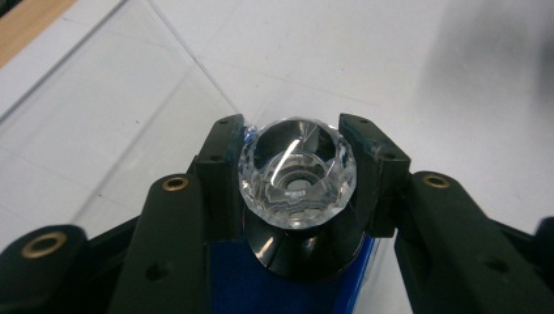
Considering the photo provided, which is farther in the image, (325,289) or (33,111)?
(33,111)

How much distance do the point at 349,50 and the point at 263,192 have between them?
0.516ft

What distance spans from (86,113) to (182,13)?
0.373ft

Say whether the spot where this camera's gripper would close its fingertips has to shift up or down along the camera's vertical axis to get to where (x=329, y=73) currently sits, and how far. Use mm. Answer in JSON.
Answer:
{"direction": "up", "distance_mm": 53}

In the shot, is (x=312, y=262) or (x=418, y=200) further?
(x=312, y=262)

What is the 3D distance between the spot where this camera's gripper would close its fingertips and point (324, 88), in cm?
9.7

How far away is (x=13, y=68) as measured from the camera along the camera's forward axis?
0.748ft

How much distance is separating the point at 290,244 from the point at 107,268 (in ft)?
0.190

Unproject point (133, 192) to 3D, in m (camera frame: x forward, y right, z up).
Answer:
(0.169, -0.086, -0.021)

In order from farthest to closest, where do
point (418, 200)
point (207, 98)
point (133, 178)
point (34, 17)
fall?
point (34, 17), point (207, 98), point (133, 178), point (418, 200)

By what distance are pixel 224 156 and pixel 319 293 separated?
7.9 centimetres

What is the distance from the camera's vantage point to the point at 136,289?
4.8 cm

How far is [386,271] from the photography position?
0.137 m

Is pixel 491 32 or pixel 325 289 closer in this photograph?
pixel 325 289

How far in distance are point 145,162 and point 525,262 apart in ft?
0.591

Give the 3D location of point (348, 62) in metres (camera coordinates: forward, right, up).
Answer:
(0.200, 0.050, 0.067)

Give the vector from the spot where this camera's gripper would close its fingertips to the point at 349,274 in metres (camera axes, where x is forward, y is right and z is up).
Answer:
(0.016, 0.027, -0.056)

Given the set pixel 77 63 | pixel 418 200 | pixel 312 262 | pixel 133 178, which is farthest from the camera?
pixel 77 63

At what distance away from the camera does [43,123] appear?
0.199 metres

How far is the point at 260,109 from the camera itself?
188 millimetres

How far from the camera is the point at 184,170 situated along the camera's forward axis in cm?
17.2

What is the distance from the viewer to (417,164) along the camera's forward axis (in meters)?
0.161

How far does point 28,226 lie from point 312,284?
0.548ft

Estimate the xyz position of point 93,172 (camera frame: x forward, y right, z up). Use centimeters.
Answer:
(17.8, -11.6, -0.9)

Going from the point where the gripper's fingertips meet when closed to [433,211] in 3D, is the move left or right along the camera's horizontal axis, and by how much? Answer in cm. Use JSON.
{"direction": "right", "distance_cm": 3.2}

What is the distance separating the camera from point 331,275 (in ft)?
0.323

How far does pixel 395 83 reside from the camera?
7.40 inches
